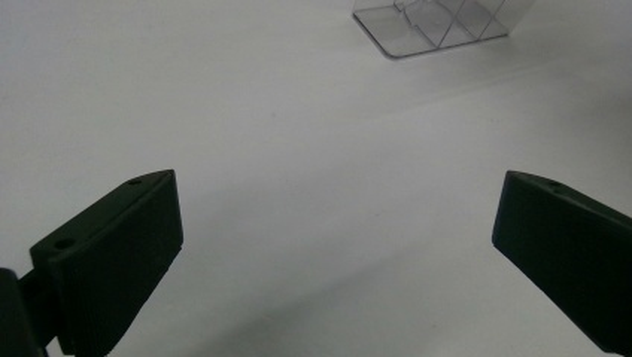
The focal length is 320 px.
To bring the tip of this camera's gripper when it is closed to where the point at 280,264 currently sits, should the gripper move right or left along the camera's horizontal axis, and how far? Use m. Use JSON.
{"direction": "left", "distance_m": 0.025}

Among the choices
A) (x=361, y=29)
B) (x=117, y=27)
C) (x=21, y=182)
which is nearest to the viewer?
(x=21, y=182)

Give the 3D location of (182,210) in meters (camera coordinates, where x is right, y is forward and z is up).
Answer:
(-0.061, 0.147, -0.014)

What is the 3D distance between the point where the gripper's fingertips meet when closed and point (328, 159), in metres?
0.064

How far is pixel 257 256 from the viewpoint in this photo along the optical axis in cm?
14.1

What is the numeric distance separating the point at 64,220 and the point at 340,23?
21.3 centimetres

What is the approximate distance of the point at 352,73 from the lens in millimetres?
214

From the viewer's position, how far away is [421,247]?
0.513 feet

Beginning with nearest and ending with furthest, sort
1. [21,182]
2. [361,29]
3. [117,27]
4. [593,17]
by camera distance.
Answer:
[21,182] → [117,27] → [361,29] → [593,17]

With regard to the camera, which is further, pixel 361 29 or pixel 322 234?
pixel 361 29

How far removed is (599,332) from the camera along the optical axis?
0.220ft

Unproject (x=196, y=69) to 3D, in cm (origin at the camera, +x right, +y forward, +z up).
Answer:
(-7.2, 19.4, 6.6)

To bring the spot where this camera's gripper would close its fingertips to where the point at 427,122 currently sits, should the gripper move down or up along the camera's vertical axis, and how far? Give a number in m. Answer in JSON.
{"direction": "up", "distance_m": 0.037}

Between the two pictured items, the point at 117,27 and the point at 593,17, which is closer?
the point at 117,27

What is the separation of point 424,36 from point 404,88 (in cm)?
4.9

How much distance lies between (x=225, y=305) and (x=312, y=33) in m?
0.188

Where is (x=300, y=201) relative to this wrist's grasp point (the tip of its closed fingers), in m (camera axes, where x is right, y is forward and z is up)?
(-0.018, 0.047, -0.009)

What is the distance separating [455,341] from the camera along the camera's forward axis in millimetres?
136

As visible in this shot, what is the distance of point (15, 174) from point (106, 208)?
11.7cm

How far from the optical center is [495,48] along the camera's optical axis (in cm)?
25.8

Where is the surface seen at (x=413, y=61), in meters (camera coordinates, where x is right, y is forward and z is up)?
(0.070, 0.231, 0.084)

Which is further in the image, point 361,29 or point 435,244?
point 361,29

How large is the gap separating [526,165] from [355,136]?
0.354 feet

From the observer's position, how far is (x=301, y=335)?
0.128m

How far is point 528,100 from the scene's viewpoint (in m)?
0.230

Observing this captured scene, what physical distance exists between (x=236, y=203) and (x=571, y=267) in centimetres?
12.5

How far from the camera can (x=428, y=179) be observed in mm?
179
